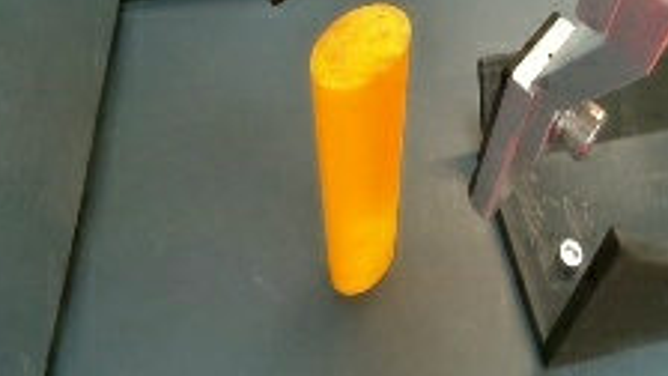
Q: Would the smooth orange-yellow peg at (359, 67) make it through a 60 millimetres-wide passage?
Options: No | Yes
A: Yes
